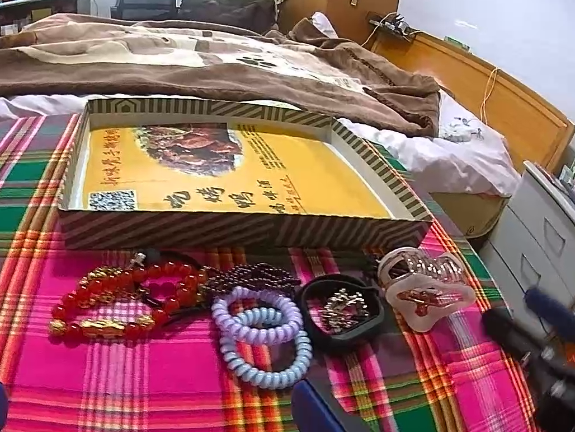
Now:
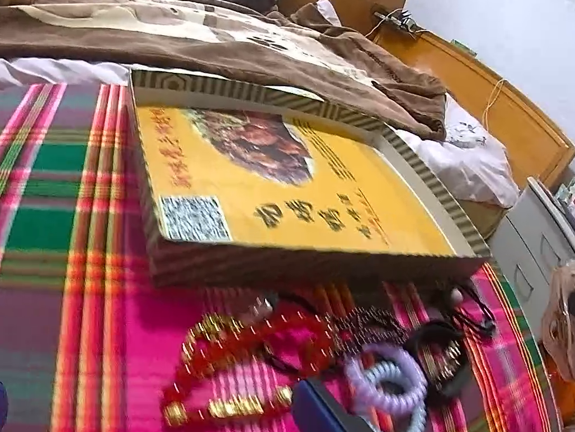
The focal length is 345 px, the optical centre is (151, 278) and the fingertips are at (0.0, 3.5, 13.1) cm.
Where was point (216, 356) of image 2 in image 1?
[97, 293]
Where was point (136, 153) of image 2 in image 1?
[73, 162]
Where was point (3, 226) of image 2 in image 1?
out of view
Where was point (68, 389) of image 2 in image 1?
out of view
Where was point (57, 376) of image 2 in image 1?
out of view
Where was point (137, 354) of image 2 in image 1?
[45, 292]
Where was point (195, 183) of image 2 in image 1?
[121, 181]
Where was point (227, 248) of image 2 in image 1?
[111, 214]
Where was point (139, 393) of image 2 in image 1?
[39, 315]
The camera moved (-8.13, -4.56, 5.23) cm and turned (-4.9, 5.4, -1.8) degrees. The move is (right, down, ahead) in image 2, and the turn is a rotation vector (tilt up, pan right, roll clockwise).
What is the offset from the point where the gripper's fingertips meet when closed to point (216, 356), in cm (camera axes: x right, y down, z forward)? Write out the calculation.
In image 1: (97, 293)
Lens distortion: small
Corrected for the turn = (97, 293) rotated by (4.9, -5.4, 1.8) degrees = (63, 261)
Shift in x = 63 - 216 = -153 px
Pixels from centre = 63 - 151 = -88 px
Depth = (focal length · move right - pixels from centre · move ahead) / shift = (345 · (-8.13) - (-88) · 5.23) / (-153) = (-2804.85 - (-460.24)) / (-153) = -2344.61 / (-153) = 15.3 cm
Right of the camera ≈ 3.0 cm
Down from the camera ≈ 3.6 cm
Offset = (right, down, depth) - fingertips = (3.0, 3.6, 15.3) - (0.0, 3.5, 13.1) = (3.0, 0.1, 2.2) cm
Between the fingers? no
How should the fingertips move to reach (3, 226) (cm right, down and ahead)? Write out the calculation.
In image 1: out of view, so can't triangulate
Depth ≈ 18.7 cm
Right of the camera ≈ -8.7 cm
Down from the camera ≈ -3.1 cm
Offset = (right, down, depth) - fingertips = (-8.7, -3.1, 18.7) - (0.0, 3.5, 13.1) = (-8.7, -6.6, 5.6) cm
Between the fingers? no
